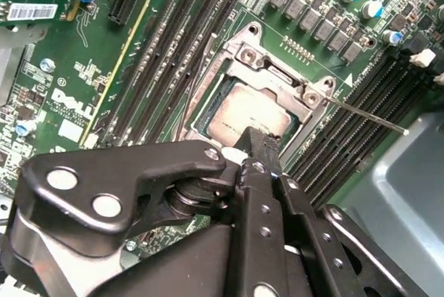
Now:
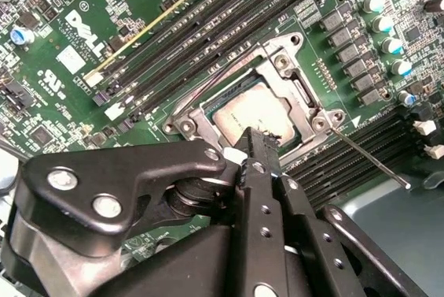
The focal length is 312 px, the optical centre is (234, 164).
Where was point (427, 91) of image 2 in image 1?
[412, 20]
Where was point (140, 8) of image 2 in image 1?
[106, 63]
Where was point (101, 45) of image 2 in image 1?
[88, 108]
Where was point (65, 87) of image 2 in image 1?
hidden
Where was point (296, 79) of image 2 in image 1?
[270, 66]
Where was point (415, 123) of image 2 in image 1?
[411, 58]
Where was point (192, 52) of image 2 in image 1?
[165, 81]
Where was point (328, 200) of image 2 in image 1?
[353, 168]
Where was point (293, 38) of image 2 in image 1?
[251, 28]
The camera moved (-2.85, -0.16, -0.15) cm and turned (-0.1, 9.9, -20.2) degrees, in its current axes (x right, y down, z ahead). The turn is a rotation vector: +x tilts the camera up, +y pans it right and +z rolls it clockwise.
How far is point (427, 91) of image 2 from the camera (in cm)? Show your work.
In image 1: (412, 20)
Lens distortion: small
Without the rotation = (412, 20) rotated by (0.1, -9.9, 20.2) degrees = (382, 87)
Shift in x = 382 − 427 = -45 px
Pixels from centre = 382 − 234 = 148 px
Depth = (focal length × move right − pixels from centre × move ahead) / shift = (312 × (-2.85) − 148 × (-0.15)) / (-45) = (-889.2 − (-22.2)) / (-45) = -867 / (-45) = 19.3 cm
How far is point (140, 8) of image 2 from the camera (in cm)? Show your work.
In image 1: (106, 63)
Lens distortion: small
Without the rotation = (106, 63) rotated by (0.1, -9.9, 20.2) degrees = (87, 3)
Shift in x = 87 − 140 = -53 px
Pixels from centre = 87 − 234 = -147 px
Depth = (focal length × move right − pixels from centre × move ahead) / shift = (312 × (-2.85) − (-147) × (-0.15)) / (-53) = (-889.2 − 22.05) / (-53) = -911.25 / (-53) = 17.2 cm
